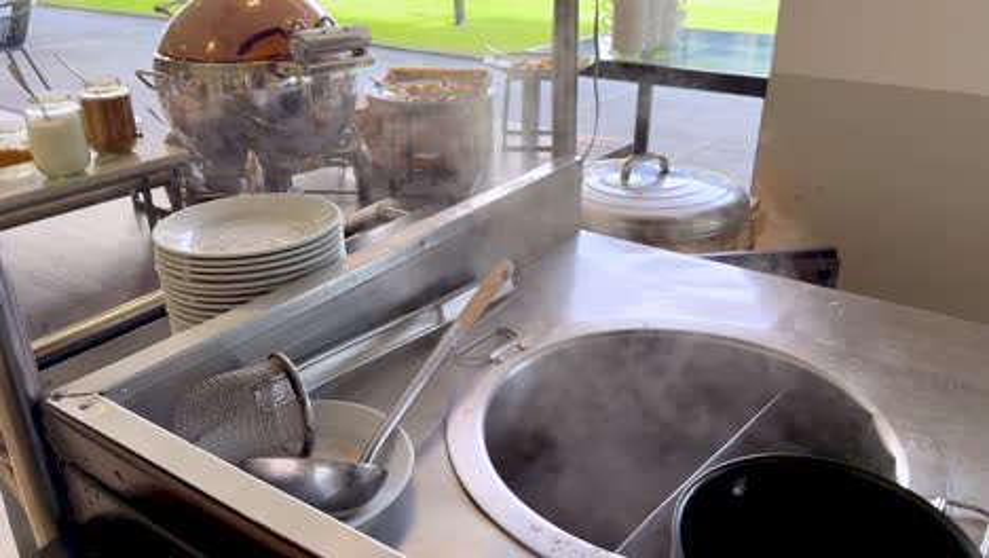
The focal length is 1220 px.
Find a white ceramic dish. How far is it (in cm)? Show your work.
Position in the image: (252, 261)
Opposite edges: (155, 258), (343, 242)
Apparent span = sqrt((343 - 155)^2 + (258 - 242)^2) = 189 px
True span ≈ 24.9 cm
Distance = focal length * true span / apparent span = 1220 * 24.9 / 189 = 160.7 cm
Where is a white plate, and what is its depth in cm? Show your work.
Position in the image: (246, 227)
Opposite edges: (153, 237), (341, 214)
Apparent span = sqrt((341 - 153)^2 + (237 - 214)^2) = 189 px
True span ≈ 25.6 cm
Distance = focal length * true span / apparent span = 1220 * 25.6 / 189 = 165.2 cm
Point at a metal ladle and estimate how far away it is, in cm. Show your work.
Position in the image: (366, 472)
Opposite edges: (303, 499), (512, 265)
Apparent span = sqrt((512 - 303)^2 + (499 - 265)^2) = 314 px
True span ≈ 35.1 cm
Distance = focal length * true span / apparent span = 1220 * 35.1 / 314 = 136.4 cm
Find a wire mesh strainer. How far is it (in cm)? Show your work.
Position in the image: (248, 413)
Opposite edges: (174, 419), (311, 406)
Apparent span = sqrt((311 - 174)^2 + (419 - 406)^2) = 138 px
True span ≈ 15.8 cm
Distance = focal length * true span / apparent span = 1220 * 15.8 / 138 = 139.7 cm
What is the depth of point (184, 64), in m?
1.883
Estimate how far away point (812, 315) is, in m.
1.805
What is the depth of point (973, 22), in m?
2.405
